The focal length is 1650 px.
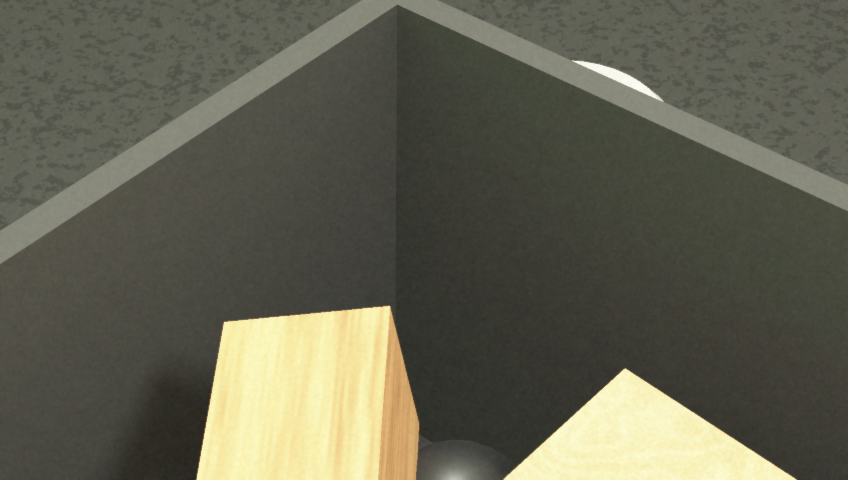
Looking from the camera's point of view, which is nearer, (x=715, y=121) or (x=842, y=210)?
(x=842, y=210)

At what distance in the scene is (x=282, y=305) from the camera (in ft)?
1.557

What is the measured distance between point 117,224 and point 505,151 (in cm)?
11.5

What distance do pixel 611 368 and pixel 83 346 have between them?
0.506 ft

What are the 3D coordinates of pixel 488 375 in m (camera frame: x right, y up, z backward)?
(0.020, -0.042, -0.516)

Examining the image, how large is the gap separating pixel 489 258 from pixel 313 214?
0.182ft

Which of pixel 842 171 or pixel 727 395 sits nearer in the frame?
pixel 727 395

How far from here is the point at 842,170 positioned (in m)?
0.677

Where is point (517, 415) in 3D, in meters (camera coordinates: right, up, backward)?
(0.029, -0.055, -0.517)

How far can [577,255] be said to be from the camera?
46.0 cm

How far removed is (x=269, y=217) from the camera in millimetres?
450

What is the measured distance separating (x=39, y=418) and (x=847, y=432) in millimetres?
206

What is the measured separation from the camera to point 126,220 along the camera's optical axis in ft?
1.315

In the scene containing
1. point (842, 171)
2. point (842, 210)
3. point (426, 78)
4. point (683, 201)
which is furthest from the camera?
point (842, 171)

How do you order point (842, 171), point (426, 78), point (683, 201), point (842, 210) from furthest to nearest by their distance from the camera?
point (842, 171) > point (426, 78) > point (683, 201) > point (842, 210)

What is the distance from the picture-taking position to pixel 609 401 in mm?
375

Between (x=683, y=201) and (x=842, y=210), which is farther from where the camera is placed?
(x=683, y=201)

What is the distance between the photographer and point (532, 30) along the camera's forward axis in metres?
0.752

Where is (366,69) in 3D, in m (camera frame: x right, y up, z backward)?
(-0.016, 0.047, -0.457)

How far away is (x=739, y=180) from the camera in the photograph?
1.336 ft

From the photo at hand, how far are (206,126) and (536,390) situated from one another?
14.8 cm

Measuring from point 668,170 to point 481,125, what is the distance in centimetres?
6.1

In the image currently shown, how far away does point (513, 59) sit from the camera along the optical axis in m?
0.437
